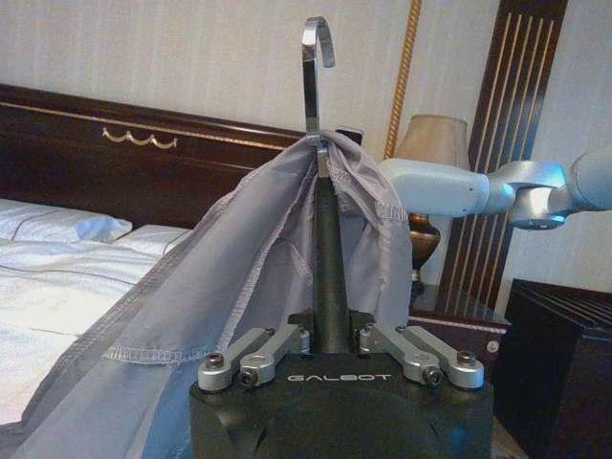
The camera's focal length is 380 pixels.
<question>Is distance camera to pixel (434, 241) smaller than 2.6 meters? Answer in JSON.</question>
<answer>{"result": true}</answer>
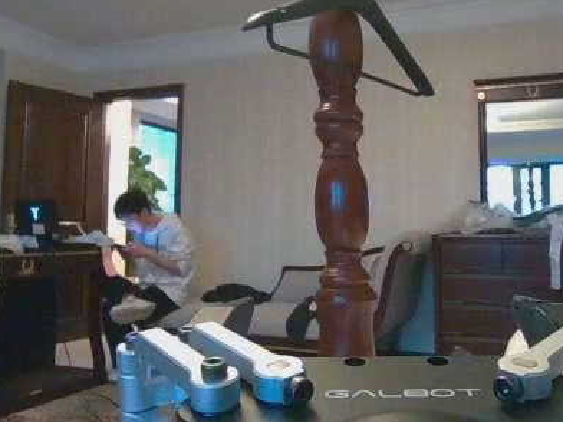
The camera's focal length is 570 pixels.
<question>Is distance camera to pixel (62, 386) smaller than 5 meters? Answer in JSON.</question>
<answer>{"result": true}</answer>
